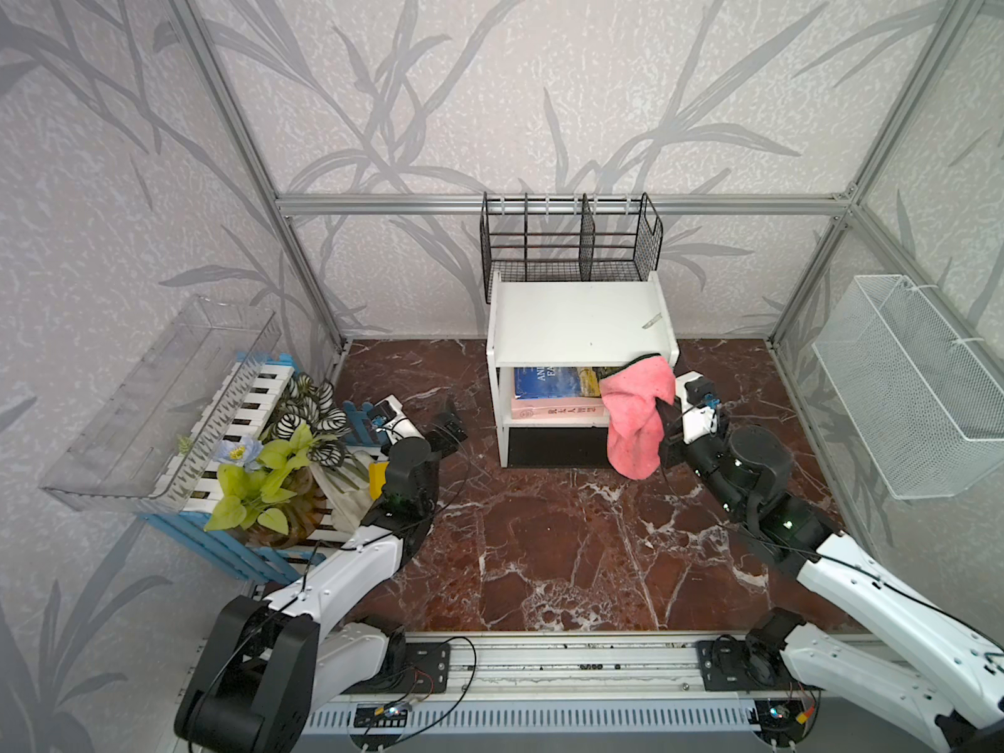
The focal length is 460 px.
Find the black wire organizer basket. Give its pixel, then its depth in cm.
(619, 234), 104.8 cm
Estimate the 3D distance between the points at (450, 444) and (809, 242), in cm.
92.6
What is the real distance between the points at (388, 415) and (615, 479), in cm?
50.0
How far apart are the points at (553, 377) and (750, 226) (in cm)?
58.5
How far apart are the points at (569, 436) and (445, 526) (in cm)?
31.0
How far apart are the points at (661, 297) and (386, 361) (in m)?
0.73
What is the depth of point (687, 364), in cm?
118.5
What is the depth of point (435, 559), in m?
0.87
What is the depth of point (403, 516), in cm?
66.2
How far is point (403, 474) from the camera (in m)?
0.62
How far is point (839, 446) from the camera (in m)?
1.04
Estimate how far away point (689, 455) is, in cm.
62.7
